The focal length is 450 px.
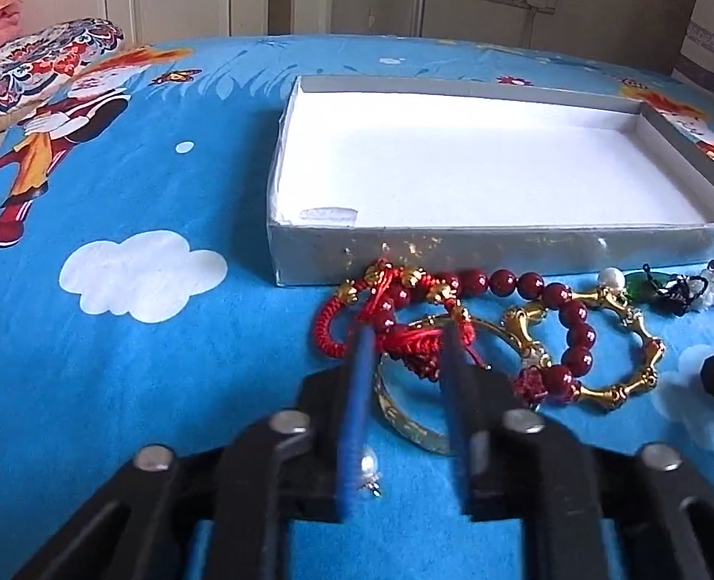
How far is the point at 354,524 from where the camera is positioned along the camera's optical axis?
126mm

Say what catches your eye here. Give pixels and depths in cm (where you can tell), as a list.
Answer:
- grey tray [482,243]: 17.9 cm
- patterned pillow [28,74]
- red cord bracelet [406,336]

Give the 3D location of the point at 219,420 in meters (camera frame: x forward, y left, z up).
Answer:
(0.148, 0.048, -0.046)

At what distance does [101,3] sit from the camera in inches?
28.89

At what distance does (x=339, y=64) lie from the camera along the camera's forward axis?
15.56 inches

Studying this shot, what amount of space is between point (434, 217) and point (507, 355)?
0.288 ft

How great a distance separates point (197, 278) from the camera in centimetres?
19.5

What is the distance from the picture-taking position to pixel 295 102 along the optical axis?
0.274 m

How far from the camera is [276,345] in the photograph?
0.566 ft

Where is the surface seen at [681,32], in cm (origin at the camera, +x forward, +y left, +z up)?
(64.2, -67.0, 51.8)

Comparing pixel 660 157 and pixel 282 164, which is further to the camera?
pixel 660 157

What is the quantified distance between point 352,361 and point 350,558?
68mm

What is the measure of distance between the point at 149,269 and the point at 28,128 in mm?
241

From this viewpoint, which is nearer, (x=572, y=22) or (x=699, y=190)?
(x=699, y=190)

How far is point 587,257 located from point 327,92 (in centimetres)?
20.6

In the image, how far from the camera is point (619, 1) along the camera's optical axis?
2.088 feet

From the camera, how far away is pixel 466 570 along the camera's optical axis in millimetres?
114

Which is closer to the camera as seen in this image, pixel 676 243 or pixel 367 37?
pixel 676 243
